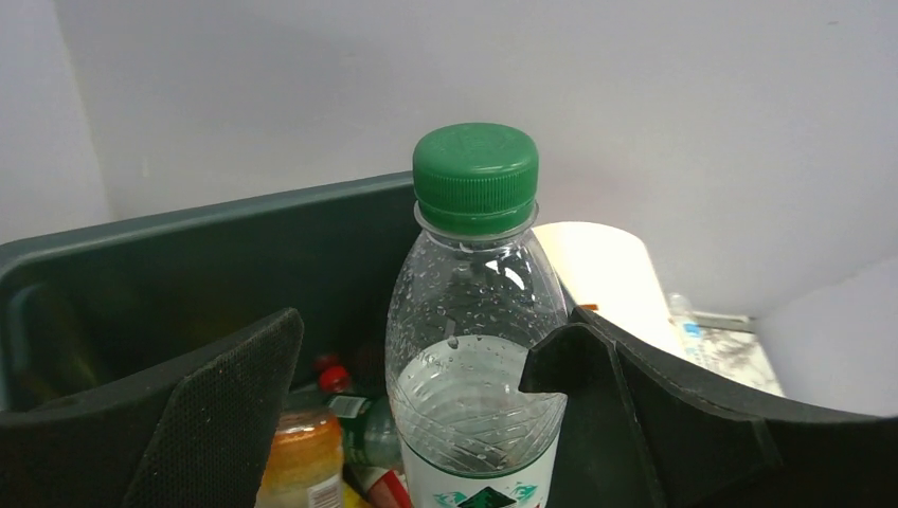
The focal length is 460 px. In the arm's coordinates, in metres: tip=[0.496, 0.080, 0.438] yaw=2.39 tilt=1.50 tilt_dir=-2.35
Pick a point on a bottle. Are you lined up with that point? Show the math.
Bottle: pixel (478, 298)
Going straight down, the gripper lands at: (430, 316)
Gap right in the image ~ 0.003 m
Gap up in the image ~ -0.007 m, ignoring height (the point only appears above the landing spot because of the viewpoint)
Image right, in the arm's axes = (cos(yaw), sin(yaw)) = (cos(2.39), sin(2.39)) = (-0.731, 0.683)
Image up, in the arm's axes = (-sin(yaw), cos(yaw)) = (-0.683, -0.731)
Move = gap right * image right + gap up * image up = 0.003 * (-0.731, 0.683) + (-0.007) * (-0.683, -0.731) = (0.003, 0.007) m
Goal = tip + move = (0.496, 0.080) + (0.003, 0.007) = (0.499, 0.087) m
Distance to move = sqrt(0.003**2 + 0.007**2) = 0.008 m
Lined up (within 0.02 m)? 0.008 < 0.02, so yes
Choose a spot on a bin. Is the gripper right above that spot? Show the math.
Bin: pixel (126, 291)
Going straight down, the gripper lands at: (430, 316)
Gap right in the image ~ -0.115 m
Gap up in the image ~ 0.047 m
Image right, in the arm's axes = (cos(yaw), sin(yaw)) = (cos(2.39), sin(2.39)) = (-0.731, 0.683)
Image up, in the arm's axes = (-sin(yaw), cos(yaw)) = (-0.683, -0.731)
Move = gap right * image right + gap up * image up = -0.115 * (-0.731, 0.683) + 0.047 * (-0.683, -0.731) = (0.052, -0.113) m
Goal = tip + move = (0.496, 0.080) + (0.052, -0.113) = (0.548, -0.033) m
Distance to move = sqrt(0.052**2 + (-0.113)**2) = 0.124 m
Lined up (within 0.02 m)? 0.124 >= 0.02, so no
